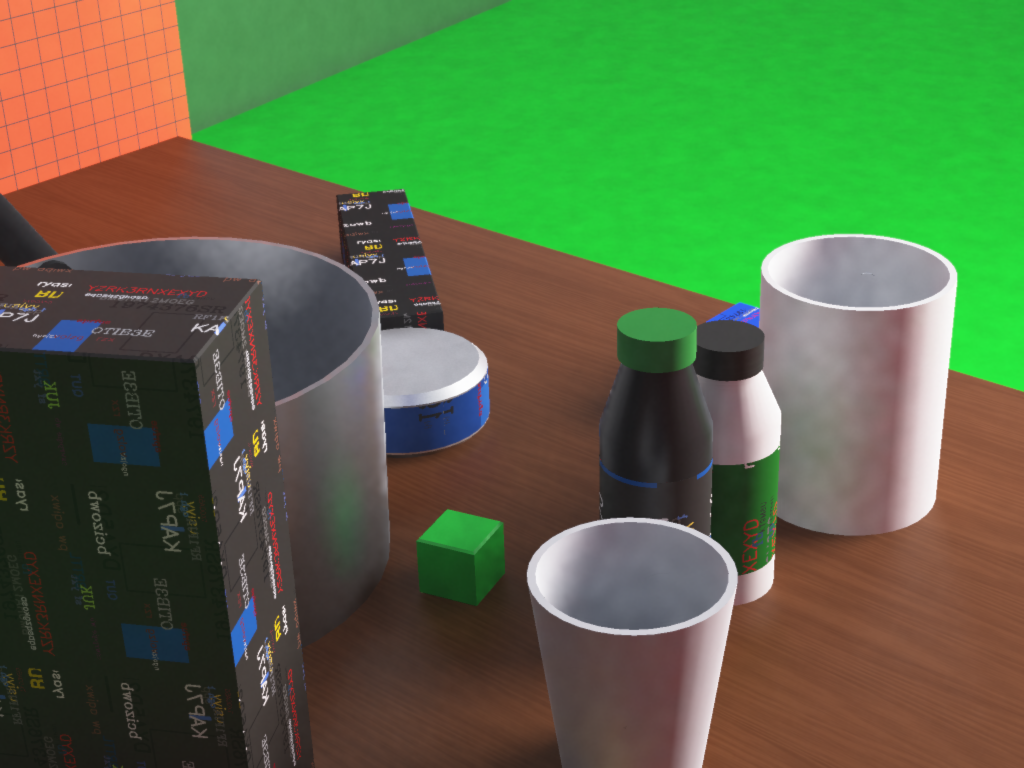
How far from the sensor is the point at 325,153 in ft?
12.714

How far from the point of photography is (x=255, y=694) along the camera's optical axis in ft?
1.759

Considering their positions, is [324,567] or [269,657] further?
[324,567]

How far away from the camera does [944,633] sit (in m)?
0.684

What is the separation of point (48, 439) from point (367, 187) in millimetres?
3213

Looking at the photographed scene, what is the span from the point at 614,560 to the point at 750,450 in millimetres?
92

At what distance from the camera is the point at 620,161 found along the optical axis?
3764 mm

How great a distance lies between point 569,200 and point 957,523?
9.306 ft

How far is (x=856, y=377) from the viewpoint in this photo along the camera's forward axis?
2.348 ft

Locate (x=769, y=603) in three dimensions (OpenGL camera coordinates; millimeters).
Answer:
(109, -93, -707)

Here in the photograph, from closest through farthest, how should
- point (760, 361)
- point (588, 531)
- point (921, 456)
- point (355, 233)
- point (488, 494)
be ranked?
point (588, 531) < point (760, 361) < point (921, 456) < point (488, 494) < point (355, 233)

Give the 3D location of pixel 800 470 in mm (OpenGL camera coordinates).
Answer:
(129, -39, -747)

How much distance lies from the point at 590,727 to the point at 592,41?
420.8 centimetres

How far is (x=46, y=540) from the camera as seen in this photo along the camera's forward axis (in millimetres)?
507

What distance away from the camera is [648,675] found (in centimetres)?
55.6

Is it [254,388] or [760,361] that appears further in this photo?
[760,361]

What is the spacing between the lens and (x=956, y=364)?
281.8 centimetres
